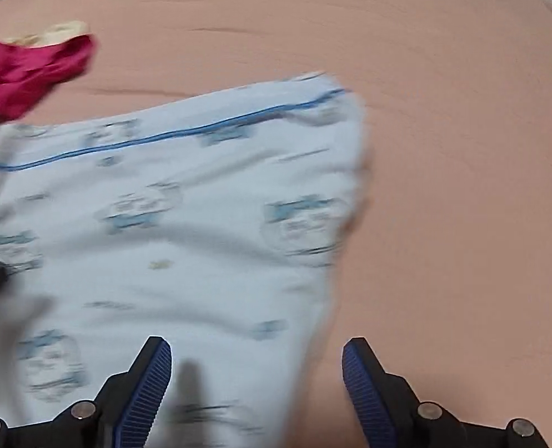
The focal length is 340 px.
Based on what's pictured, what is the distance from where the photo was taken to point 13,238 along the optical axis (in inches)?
6.58

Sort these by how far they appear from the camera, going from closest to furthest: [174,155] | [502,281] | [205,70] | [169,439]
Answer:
[169,439] < [502,281] < [174,155] < [205,70]

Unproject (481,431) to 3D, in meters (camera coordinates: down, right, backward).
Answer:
(0.051, 0.055, -0.064)

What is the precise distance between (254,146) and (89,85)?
0.179 metres

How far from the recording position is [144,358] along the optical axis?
0.095 meters

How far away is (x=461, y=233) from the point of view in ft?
0.527

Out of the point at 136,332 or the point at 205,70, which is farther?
the point at 205,70

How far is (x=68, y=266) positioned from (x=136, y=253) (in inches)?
1.64

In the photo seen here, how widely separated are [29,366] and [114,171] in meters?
0.122

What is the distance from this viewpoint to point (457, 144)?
7.60 inches

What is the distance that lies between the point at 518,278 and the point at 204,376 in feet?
0.542

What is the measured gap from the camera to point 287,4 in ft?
0.980

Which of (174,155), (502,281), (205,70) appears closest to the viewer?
(502,281)

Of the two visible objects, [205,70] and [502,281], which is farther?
[205,70]

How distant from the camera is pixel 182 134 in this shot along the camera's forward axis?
0.194 m

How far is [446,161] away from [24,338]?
0.259 metres

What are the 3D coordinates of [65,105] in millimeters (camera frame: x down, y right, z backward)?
(-104, -173, -233)

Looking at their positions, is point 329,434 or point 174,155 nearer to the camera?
point 329,434

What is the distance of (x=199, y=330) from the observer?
5.41 inches

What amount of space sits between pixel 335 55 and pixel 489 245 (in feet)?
0.588

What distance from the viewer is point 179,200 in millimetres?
171

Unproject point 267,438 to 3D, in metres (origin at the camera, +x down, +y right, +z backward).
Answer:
(0.084, -0.002, -0.115)

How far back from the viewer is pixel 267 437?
115 mm
